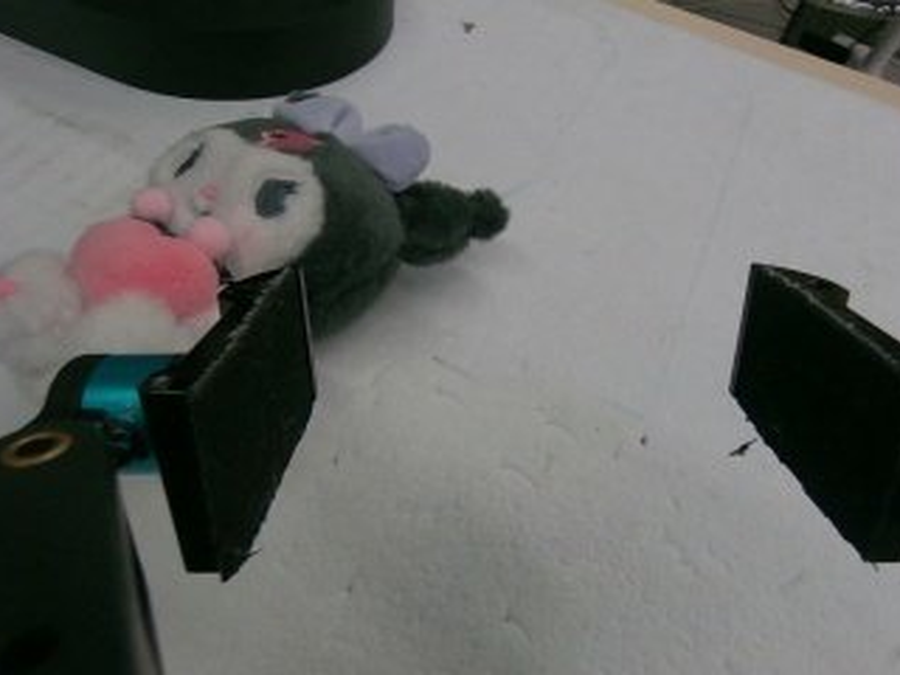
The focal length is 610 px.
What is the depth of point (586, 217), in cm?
23.2
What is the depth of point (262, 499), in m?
0.086
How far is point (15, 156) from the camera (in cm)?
21.4
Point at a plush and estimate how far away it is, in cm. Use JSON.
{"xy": [279, 189], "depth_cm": 14.7}
